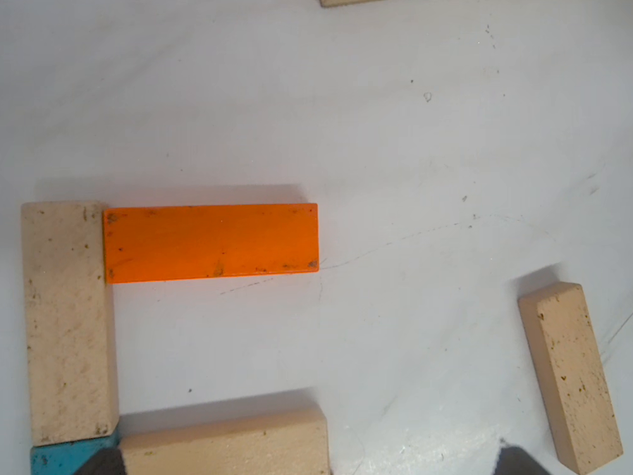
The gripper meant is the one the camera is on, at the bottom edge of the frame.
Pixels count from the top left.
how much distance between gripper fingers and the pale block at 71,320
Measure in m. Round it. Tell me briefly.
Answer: Around 0.12 meters, I'd say.
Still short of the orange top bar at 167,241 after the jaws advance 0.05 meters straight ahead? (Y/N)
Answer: Y
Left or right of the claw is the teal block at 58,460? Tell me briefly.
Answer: Looks like left.
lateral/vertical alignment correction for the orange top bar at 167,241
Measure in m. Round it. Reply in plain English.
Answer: Needs 0.06 meters to the left and 0.01 meters up to point at the orange top bar at 167,241.
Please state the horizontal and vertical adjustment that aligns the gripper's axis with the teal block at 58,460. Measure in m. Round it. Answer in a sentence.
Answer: The alignment correction needed for the teal block at 58,460 in the end effector's frame is 0.10 meters to the left and 0.06 meters down.
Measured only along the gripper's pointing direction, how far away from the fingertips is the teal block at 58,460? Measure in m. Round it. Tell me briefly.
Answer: About 0.05 meters, forward only.
